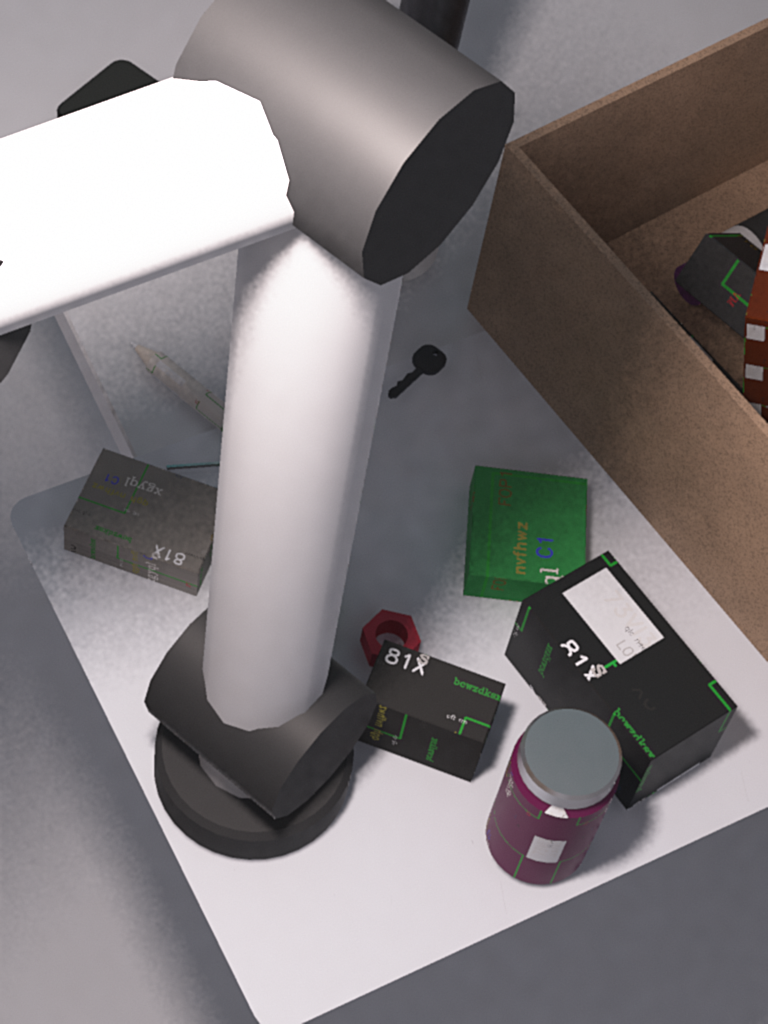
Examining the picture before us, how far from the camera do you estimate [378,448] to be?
4.756ft

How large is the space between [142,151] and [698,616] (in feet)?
2.325

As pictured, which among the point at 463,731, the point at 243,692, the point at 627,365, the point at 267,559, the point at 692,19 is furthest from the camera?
the point at 692,19

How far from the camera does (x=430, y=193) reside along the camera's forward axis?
2.666 ft

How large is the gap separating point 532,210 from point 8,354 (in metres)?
0.608

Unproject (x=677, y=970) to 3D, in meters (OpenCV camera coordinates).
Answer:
(0.257, 0.401, 1.935)

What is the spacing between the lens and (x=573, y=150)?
142.2 centimetres

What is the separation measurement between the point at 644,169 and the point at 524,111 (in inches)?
5.88

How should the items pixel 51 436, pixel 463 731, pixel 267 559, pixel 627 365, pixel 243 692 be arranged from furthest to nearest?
1. pixel 51 436
2. pixel 627 365
3. pixel 463 731
4. pixel 243 692
5. pixel 267 559

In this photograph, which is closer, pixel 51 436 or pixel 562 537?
pixel 562 537

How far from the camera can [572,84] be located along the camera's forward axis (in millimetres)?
1639

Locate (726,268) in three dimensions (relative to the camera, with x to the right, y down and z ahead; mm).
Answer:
(212, -151, 1368)

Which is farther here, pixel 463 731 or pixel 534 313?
pixel 534 313

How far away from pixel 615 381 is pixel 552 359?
6.8 centimetres

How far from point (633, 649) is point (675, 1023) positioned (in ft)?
2.321

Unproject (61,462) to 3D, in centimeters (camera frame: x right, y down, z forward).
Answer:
(-31.2, -4.8, 213.9)

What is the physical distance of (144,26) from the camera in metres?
1.623

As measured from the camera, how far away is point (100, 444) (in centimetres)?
215.5

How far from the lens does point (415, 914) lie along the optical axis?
1.282 m

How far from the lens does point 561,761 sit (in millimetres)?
1209

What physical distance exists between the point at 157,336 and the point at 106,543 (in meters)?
0.182

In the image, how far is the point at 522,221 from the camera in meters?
1.400

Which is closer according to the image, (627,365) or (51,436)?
(627,365)
